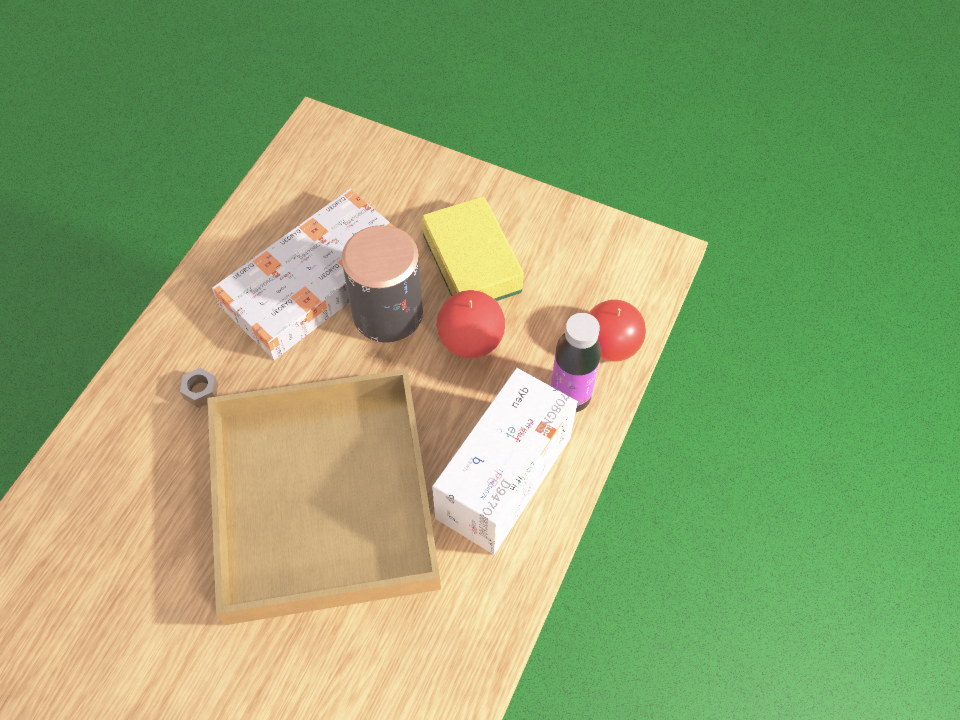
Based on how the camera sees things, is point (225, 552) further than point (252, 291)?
No

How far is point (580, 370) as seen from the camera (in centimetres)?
92.1

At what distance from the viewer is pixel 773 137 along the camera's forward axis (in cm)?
219.5

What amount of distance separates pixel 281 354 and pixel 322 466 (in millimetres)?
136

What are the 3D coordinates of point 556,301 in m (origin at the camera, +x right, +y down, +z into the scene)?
(0.082, -0.062, 1.062)

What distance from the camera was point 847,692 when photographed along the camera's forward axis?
63.23 inches

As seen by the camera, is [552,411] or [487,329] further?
[487,329]

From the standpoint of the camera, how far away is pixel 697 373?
6.225 feet

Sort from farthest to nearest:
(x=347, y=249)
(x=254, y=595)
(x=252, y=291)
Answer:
(x=252, y=291), (x=347, y=249), (x=254, y=595)

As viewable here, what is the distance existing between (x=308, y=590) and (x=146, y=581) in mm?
149

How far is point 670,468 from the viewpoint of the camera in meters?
1.80

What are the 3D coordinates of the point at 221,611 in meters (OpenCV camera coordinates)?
(-0.223, 0.217, 0.857)

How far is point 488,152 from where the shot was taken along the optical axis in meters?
2.17

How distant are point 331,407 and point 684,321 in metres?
1.11

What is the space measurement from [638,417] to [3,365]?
1208mm

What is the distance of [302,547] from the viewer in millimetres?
921

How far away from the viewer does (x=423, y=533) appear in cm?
92.9
